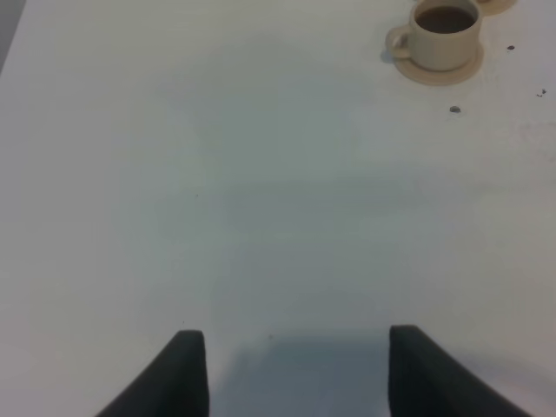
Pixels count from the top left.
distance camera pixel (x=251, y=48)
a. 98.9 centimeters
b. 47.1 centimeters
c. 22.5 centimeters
b

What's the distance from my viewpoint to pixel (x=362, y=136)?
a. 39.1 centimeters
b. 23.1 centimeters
a

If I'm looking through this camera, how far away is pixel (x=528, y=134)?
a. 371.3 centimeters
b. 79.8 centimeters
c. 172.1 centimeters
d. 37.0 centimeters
d

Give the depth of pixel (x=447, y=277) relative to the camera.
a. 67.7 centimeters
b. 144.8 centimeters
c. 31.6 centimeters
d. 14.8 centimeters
c

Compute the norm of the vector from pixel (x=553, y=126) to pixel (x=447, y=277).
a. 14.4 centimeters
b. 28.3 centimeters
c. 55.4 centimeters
a

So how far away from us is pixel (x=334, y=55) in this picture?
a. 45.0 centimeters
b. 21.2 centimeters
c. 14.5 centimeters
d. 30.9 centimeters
a

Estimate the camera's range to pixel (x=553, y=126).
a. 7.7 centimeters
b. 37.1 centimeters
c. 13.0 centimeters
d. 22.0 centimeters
b

